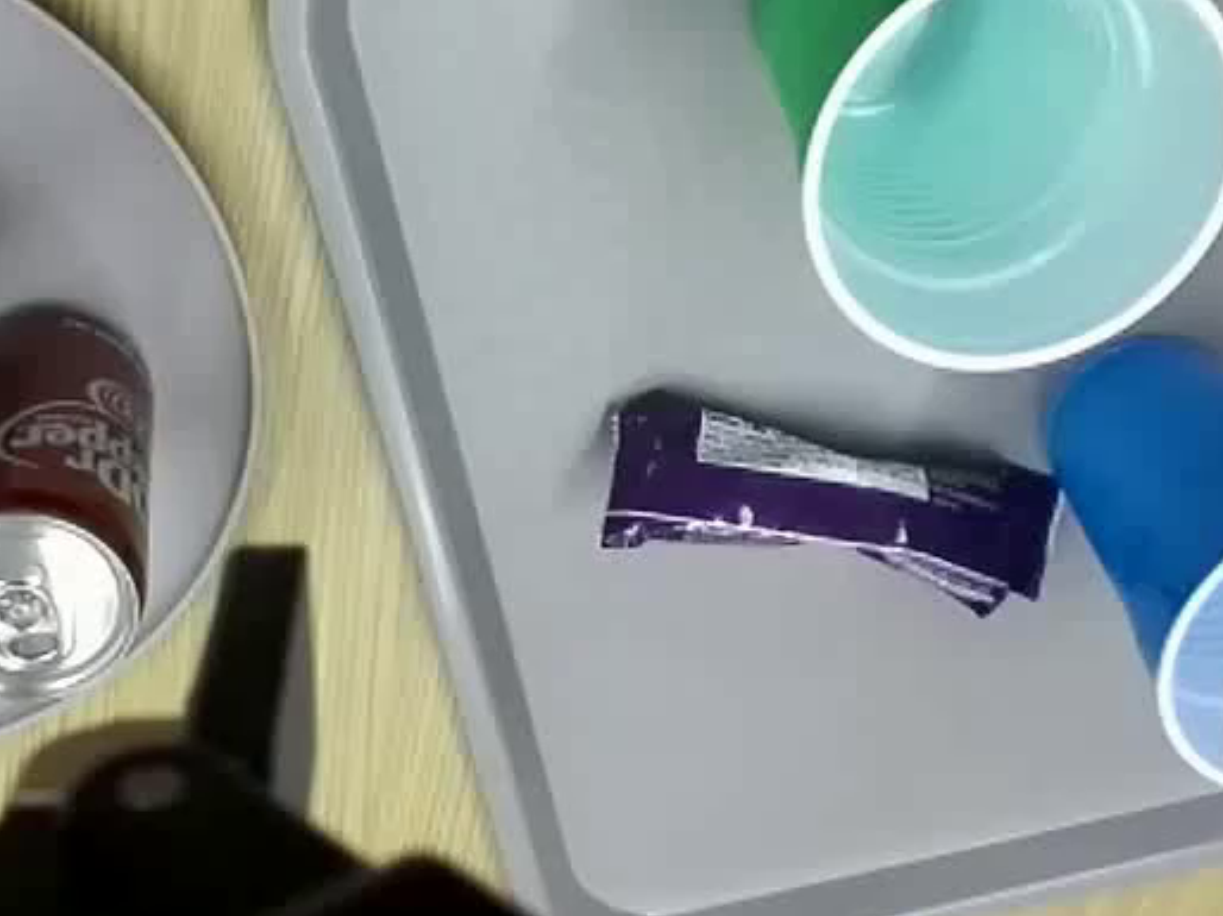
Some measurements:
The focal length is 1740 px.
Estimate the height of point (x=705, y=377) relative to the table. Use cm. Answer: It's 0.0 cm up.
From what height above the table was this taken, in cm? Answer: The camera is at 44.3 cm.
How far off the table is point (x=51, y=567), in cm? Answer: Its height is 10.7 cm.
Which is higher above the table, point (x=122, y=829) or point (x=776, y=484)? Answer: It's point (x=122, y=829).
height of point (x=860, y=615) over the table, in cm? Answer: Its height is 0.0 cm.
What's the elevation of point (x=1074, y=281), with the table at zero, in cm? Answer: It's 10.5 cm up.
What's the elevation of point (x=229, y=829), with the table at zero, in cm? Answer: It's 36.1 cm up.
